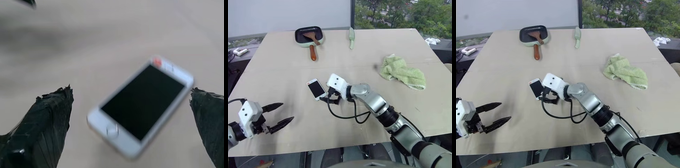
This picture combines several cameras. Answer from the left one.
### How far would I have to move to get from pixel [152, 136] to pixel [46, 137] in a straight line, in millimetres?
101 mm

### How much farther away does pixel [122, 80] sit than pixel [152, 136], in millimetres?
38 mm

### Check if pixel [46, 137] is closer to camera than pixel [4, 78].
yes

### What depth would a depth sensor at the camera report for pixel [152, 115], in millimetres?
161 mm

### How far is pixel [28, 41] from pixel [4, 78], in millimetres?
58 mm

